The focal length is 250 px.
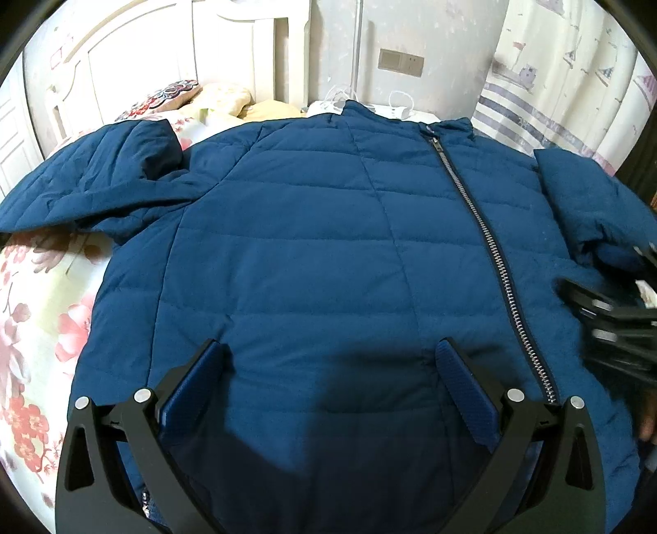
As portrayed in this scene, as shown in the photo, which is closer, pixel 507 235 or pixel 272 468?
pixel 272 468

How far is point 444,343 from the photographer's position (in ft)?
0.330

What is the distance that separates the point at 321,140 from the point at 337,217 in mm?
112

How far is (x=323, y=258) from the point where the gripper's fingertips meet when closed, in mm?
42

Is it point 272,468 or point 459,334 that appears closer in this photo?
point 272,468

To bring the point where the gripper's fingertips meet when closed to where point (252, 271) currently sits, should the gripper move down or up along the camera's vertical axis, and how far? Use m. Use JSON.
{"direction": "up", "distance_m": 0.035}

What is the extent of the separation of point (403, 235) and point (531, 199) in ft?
0.585

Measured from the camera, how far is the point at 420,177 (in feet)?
0.647

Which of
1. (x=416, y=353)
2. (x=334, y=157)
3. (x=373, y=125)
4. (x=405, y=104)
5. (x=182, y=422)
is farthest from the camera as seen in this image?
(x=405, y=104)

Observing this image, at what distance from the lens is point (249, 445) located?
0.269 feet

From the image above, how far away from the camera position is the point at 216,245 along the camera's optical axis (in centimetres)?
13.7

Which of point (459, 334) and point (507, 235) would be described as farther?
point (507, 235)

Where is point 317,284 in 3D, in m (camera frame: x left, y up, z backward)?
(0.006, -0.007, -0.125)

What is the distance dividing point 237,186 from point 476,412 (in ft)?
0.633

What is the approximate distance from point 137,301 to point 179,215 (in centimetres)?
6.7

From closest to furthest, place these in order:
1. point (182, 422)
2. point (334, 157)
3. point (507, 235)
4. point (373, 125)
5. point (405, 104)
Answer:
point (182, 422) < point (507, 235) < point (334, 157) < point (373, 125) < point (405, 104)

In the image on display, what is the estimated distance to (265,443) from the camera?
3.27 inches

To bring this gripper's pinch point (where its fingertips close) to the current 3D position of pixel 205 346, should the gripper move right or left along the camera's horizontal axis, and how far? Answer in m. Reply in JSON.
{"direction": "left", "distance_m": 0.052}

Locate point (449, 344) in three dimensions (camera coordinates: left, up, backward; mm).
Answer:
(-51, -32, -97)

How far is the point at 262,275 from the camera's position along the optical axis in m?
0.127

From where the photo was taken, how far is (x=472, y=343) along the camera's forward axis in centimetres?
11.1

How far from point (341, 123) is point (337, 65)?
0.787 metres

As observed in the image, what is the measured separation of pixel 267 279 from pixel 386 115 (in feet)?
2.867

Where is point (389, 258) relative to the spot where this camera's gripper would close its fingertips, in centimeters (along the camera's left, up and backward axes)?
(-3.3, 4.2, -0.8)

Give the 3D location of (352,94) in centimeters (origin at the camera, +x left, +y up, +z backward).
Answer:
(-8.5, 68.2, -80.4)

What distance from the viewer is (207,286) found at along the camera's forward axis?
121 mm

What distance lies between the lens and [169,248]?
0.132m
